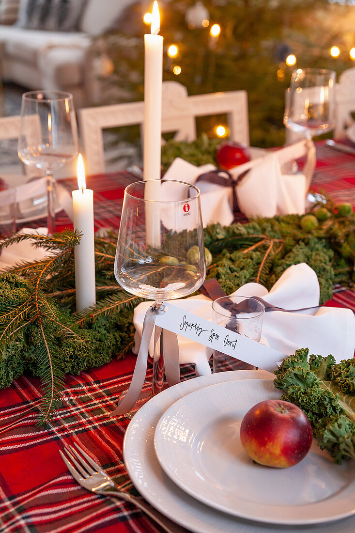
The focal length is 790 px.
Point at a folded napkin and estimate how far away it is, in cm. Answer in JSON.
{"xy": [252, 186], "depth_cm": 118.8}
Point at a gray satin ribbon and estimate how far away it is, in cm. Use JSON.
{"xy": [143, 360], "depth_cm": 76.7}
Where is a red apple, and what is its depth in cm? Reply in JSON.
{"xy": [276, 433], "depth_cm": 66.8}
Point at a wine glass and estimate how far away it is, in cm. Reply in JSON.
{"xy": [160, 250], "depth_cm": 73.6}
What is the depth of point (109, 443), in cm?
74.3
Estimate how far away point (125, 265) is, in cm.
74.4
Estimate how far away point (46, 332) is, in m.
0.820
